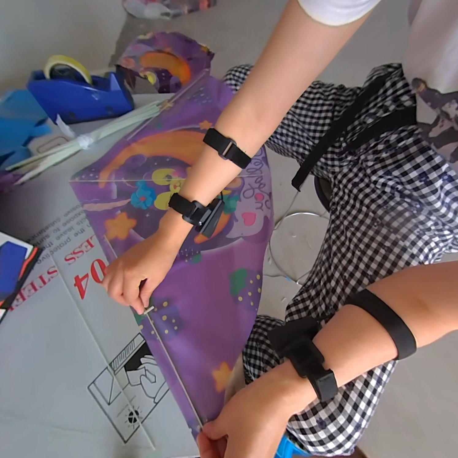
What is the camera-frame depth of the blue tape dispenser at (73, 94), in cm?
49.4
